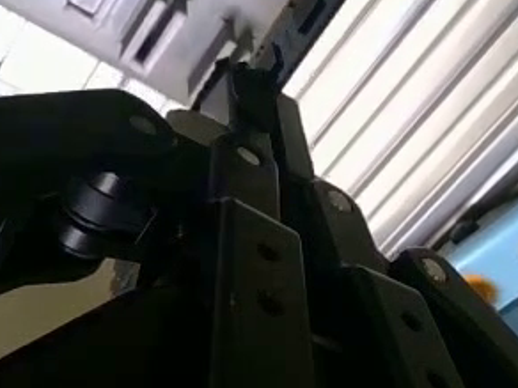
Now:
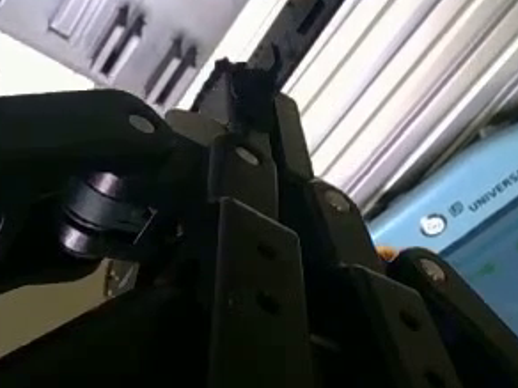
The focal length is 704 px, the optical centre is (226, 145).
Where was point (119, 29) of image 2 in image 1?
[158, 5]
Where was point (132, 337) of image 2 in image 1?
on the gripper
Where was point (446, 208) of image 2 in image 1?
out of view
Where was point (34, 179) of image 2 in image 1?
on the gripper
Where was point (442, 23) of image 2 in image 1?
out of view
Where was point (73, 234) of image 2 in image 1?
on the gripper
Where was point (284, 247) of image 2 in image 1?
on the gripper
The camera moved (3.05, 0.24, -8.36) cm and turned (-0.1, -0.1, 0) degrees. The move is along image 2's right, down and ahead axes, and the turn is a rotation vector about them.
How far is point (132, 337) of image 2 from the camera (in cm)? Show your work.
Match in image 1: it moves with the camera, so can't triangulate
Estimated depth ≈ 8.0 cm
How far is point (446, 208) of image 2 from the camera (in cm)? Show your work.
Match in image 1: out of view, so can't triangulate
Estimated depth ≈ 44.0 cm
